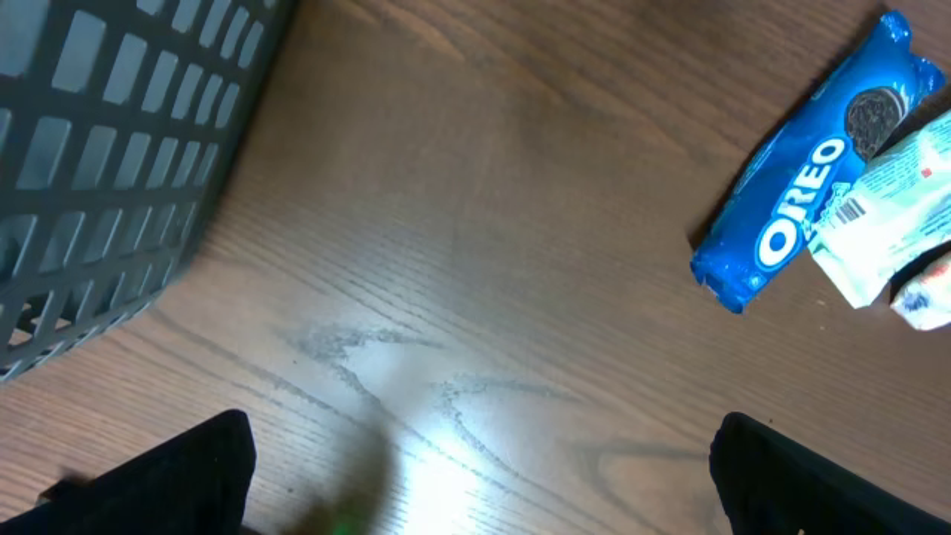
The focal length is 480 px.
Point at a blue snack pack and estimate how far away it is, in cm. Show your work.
Location: (807, 165)
Opposite edges: (703, 284), (911, 54)
Apparent size = √((911 − 703)² + (284 − 54)²) = 310 px
Actual size ≈ 18.0 cm
Distance = focal length × actual size ÷ apparent size = 480 × 18.0 ÷ 310 = 27.9 cm
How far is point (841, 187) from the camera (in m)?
0.293
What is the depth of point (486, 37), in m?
0.315
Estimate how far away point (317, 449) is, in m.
0.356
